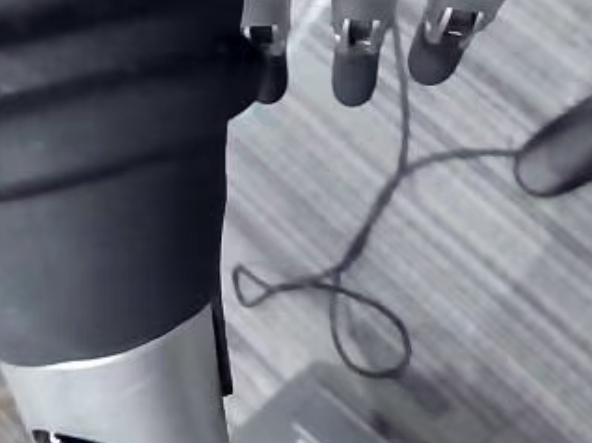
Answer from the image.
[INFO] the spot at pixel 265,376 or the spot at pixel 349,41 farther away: The spot at pixel 265,376
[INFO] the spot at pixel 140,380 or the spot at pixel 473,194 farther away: The spot at pixel 473,194
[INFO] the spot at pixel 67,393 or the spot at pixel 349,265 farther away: The spot at pixel 349,265
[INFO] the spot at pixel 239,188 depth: 67.8 centimetres
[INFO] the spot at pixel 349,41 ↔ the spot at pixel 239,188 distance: 51.2 centimetres
